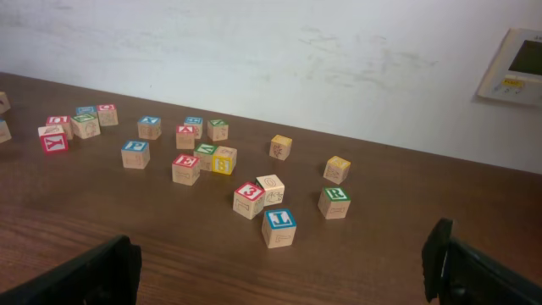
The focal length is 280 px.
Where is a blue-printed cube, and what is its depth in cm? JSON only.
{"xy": [136, 151], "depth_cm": 39.6}
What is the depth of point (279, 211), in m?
0.325
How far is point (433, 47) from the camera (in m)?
0.512
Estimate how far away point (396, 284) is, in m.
0.297
